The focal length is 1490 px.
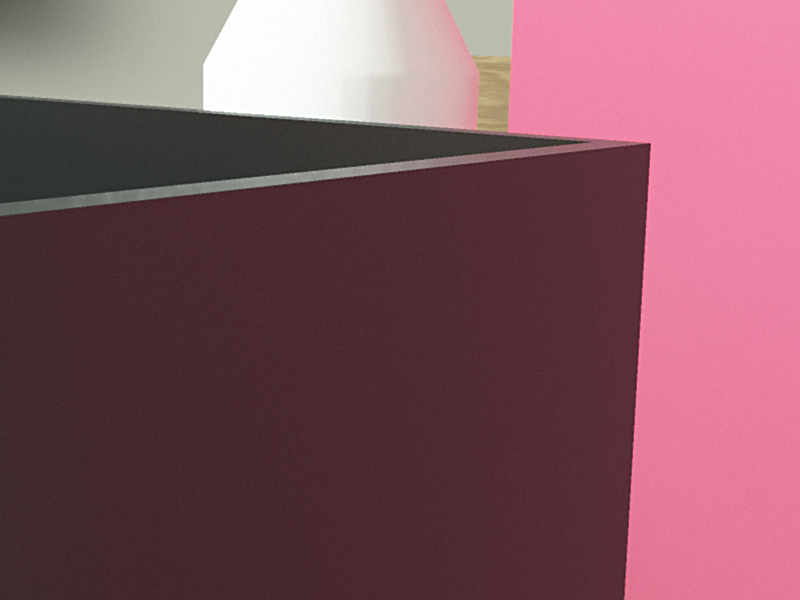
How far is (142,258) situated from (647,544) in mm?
630

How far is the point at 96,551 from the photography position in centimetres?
22.6

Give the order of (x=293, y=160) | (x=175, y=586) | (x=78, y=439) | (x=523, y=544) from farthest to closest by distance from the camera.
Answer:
(x=293, y=160), (x=523, y=544), (x=175, y=586), (x=78, y=439)

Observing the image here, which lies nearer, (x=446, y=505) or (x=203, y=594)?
(x=203, y=594)

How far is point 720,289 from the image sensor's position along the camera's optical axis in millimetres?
744

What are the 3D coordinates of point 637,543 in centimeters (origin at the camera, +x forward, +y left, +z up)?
(82.4, -13.1, -13.4)

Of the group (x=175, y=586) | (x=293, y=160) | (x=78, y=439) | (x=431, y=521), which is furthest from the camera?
(x=293, y=160)

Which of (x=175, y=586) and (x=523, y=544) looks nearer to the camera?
(x=175, y=586)

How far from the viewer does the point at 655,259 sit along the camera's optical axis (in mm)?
794

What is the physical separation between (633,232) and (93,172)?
184 millimetres

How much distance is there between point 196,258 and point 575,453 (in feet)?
0.480

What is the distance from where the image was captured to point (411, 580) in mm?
301

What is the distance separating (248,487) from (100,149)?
232 millimetres

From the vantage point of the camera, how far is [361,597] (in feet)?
0.941

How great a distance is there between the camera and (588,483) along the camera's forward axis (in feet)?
1.189

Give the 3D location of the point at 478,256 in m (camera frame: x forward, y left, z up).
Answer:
(0.306, -0.016, 0.009)

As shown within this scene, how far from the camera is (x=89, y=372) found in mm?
220

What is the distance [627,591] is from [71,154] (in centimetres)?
48.1

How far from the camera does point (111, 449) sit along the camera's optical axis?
0.740 ft

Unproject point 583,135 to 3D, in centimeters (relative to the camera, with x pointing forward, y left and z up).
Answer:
(85.3, -10.5, 9.4)

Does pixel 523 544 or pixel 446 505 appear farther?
pixel 523 544

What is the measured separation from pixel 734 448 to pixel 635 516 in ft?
0.336

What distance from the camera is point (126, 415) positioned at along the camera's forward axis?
0.227 meters
